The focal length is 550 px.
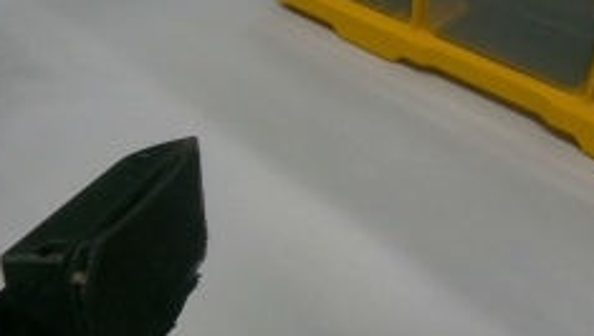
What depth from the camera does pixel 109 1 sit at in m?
0.462

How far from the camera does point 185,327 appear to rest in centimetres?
24.0

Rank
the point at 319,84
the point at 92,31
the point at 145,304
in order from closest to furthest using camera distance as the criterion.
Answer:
1. the point at 145,304
2. the point at 319,84
3. the point at 92,31

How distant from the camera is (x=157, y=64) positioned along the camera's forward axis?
1.276ft

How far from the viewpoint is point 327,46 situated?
39.3cm

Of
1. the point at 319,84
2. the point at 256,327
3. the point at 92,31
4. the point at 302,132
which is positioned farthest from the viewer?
the point at 92,31

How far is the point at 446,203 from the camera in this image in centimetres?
27.6

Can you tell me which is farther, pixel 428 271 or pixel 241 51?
pixel 241 51

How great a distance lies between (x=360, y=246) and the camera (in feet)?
0.859

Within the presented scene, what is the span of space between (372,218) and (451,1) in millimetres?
147

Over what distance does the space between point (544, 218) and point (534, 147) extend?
0.177 ft

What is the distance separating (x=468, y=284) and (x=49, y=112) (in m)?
0.267

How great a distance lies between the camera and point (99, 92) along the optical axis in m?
0.368

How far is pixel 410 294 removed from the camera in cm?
24.0

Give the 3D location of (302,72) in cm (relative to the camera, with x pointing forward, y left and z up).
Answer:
(37.2, -0.5, 6.5)

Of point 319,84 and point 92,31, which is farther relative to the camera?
point 92,31

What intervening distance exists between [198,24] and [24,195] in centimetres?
18.6

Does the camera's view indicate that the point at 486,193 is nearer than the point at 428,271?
No

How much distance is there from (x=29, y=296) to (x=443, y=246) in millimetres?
215

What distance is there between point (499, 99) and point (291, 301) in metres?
0.187

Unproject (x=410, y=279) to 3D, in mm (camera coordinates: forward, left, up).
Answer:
(246, -52, -50)

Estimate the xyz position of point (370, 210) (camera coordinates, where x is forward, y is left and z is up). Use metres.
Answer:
(0.278, -0.038, -0.022)

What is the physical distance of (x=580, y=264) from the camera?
242mm
